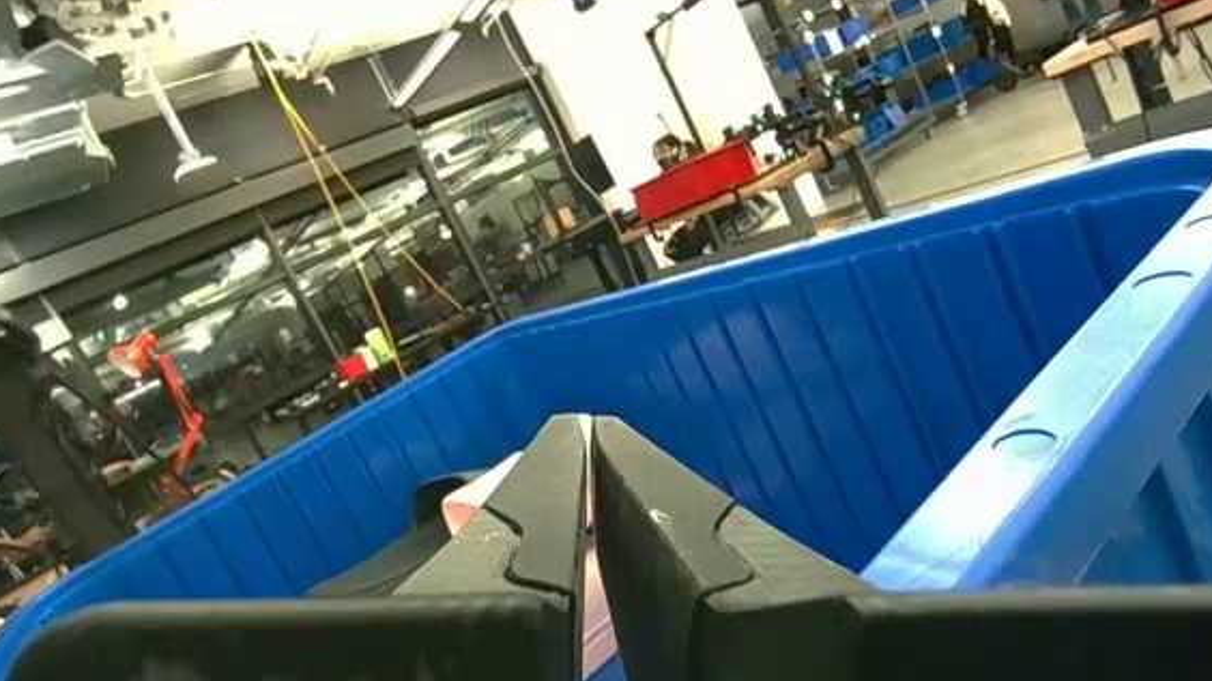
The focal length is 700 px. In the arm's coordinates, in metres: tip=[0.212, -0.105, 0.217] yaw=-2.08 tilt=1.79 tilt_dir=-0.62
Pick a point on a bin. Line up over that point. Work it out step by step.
Bin: at (826, 364)
Where the gripper would land: (701, 648)
Offset right in the image: about 0.113 m
Offset up in the image: about 0.246 m
Image right, in the arm's axes = (cos(yaw), sin(yaw)) = (cos(-2.08), sin(-2.08)) = (-0.487, -0.873)
Image up, in the arm's axes = (-sin(yaw), cos(yaw)) = (0.873, -0.487)
Move = offset right * image right + offset up * image up = 0.113 * (-0.487, -0.873) + 0.246 * (0.873, -0.487) = (0.160, -0.218) m
Goal = tip + move = (0.212, -0.105) + (0.160, -0.218) = (0.372, -0.323) m
Distance to move = sqrt(0.160^2 + (-0.218)^2) = 0.270 m
Lined up already (within 0.02 m)? 0.270 >= 0.02, so no
